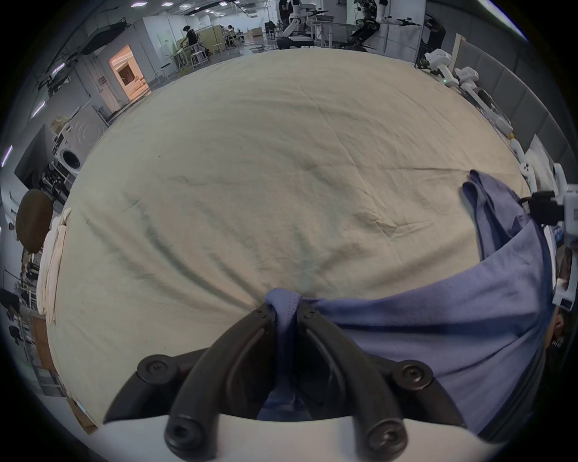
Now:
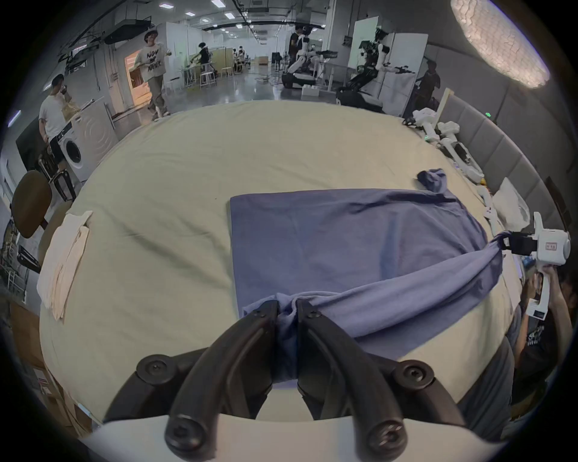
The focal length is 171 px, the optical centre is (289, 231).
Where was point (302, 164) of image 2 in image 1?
[281, 92]
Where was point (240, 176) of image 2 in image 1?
[194, 122]
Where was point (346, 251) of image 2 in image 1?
[352, 202]
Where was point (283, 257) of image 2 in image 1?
[225, 222]
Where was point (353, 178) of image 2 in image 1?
[358, 101]
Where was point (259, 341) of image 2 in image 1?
on the gripper
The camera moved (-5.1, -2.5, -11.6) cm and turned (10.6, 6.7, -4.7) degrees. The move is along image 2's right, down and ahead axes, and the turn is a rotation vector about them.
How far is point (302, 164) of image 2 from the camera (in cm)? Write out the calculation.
Match in image 1: (281, 92)
Lens distortion: too large to triangulate
Depth ≈ 35.0 cm
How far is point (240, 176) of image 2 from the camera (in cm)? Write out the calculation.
Match in image 1: (194, 122)
Lens distortion: too large to triangulate
Depth ≈ 31.3 cm
